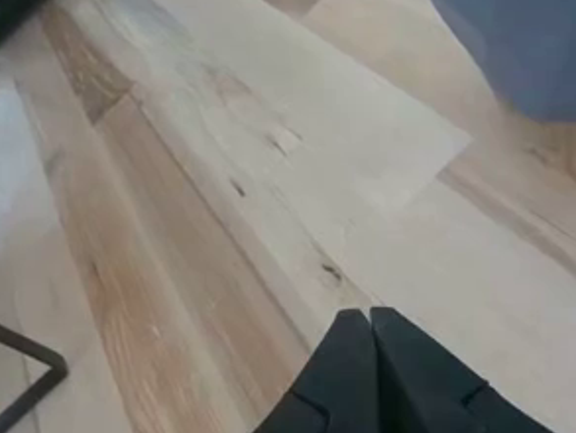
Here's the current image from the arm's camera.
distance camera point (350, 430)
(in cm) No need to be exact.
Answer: ~6 centimeters.
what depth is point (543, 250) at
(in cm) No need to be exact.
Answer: ~20 centimeters.
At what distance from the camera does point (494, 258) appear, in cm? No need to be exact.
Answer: ~21 centimeters.
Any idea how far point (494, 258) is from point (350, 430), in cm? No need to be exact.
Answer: ~15 centimeters.
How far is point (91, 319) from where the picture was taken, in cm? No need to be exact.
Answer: ~31 centimeters.
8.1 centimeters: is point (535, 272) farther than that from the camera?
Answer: Yes.
